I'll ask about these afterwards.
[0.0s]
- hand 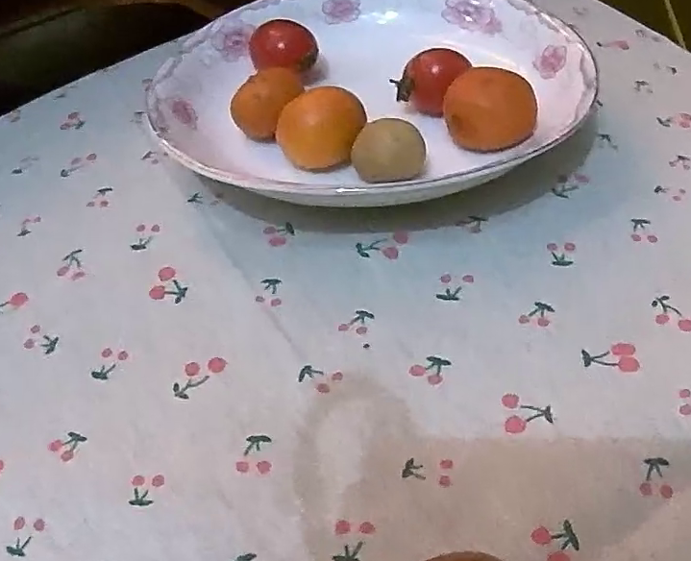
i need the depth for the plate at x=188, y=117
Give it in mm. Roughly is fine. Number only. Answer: 292
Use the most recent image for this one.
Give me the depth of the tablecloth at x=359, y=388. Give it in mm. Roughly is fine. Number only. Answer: 210
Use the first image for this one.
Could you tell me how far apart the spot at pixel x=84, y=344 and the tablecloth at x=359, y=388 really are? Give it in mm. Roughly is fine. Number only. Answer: 99
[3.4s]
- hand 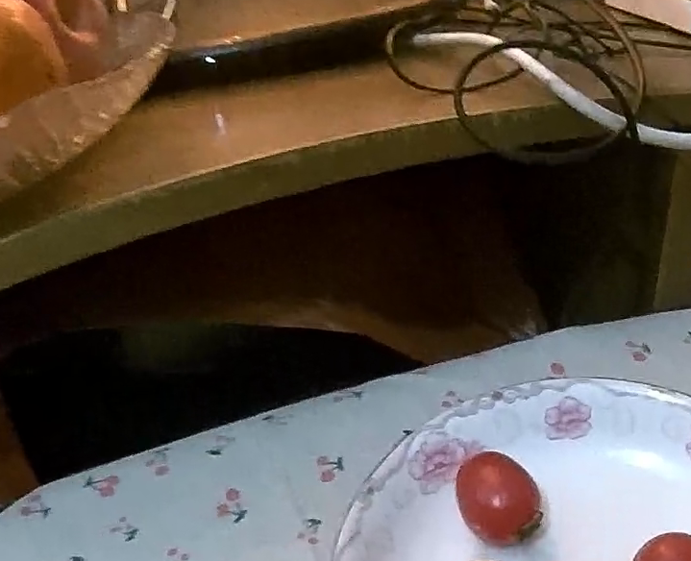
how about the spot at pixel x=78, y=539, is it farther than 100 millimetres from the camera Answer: yep
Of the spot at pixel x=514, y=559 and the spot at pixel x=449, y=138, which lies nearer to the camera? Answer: spot at pixel x=514, y=559
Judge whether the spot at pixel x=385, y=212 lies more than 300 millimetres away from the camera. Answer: yep
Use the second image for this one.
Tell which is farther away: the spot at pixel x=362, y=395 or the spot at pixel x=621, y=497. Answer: spot at pixel x=362, y=395
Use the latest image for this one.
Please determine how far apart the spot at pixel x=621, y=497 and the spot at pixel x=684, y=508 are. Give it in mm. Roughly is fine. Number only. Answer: 26
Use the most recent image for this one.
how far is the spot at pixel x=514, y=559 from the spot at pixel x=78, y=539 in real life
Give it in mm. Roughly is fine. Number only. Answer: 186
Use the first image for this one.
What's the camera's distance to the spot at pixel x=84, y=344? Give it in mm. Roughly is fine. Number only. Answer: 235
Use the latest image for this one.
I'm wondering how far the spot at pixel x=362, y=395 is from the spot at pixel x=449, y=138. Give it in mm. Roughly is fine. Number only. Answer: 126
